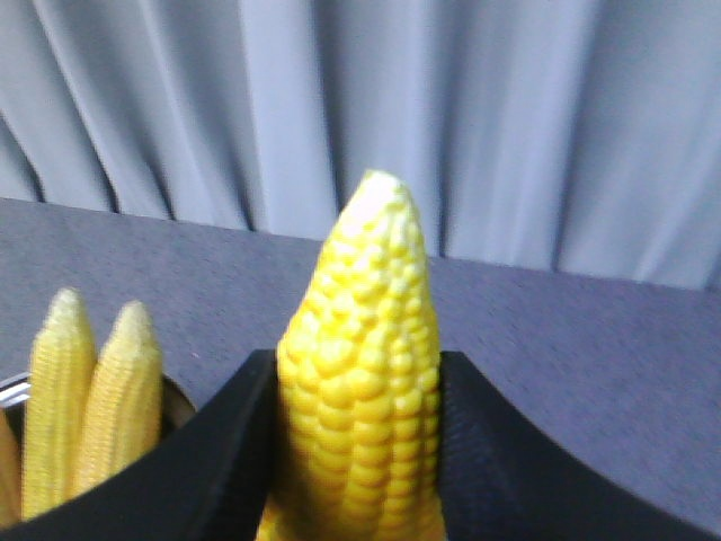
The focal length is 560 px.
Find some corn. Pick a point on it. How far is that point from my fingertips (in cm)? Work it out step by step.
Where the fingertips would meet: at (361, 393), depth ≈ 12.0 cm
Corn: at (358, 348), depth ≈ 9.7 cm
Forward = object depth - fingertip depth = 9.7 - 12.0 = -2.3 cm
Right of the fingertips ≈ 0.0 cm
Down from the fingertips ≈ -1.4 cm
Straight-line distance = √(forward² + right² + down²) = √((-2.3)² + 0.0² + (-1.4)²) = 2.7 cm
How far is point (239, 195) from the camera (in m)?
0.710
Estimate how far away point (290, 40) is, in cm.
53.0
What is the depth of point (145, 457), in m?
0.077
